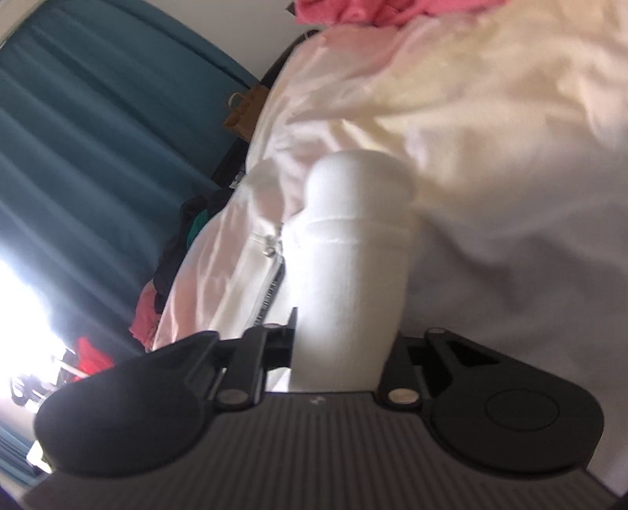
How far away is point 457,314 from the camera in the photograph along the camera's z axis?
0.130 meters

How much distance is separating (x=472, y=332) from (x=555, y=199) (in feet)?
0.259

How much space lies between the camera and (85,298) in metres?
1.111

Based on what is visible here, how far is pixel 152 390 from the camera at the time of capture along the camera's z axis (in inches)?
2.12

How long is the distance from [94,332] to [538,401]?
5.471ft

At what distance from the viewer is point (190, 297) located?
343mm

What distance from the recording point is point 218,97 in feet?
4.730

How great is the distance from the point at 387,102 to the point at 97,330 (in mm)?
1594

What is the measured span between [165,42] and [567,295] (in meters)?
2.009

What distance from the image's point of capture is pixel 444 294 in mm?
140

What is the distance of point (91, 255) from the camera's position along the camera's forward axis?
1.137 meters

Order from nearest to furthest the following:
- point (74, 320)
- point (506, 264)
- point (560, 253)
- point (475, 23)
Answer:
point (560, 253) → point (506, 264) → point (475, 23) → point (74, 320)

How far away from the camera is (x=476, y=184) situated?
0.500ft

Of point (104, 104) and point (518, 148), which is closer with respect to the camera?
point (518, 148)

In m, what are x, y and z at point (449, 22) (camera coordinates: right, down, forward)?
(0.163, -0.285, 0.262)

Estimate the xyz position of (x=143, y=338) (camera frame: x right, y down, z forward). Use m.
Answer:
(-0.774, 0.397, 1.070)

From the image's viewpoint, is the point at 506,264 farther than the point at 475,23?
No

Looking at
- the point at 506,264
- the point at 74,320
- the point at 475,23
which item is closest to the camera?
the point at 506,264

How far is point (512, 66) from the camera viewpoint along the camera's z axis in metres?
0.159

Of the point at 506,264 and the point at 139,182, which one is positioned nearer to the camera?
the point at 506,264

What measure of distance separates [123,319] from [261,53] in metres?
1.611

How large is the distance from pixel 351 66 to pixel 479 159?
29.0cm

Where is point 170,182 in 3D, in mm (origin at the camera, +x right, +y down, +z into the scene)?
(-767, -335, 1333)
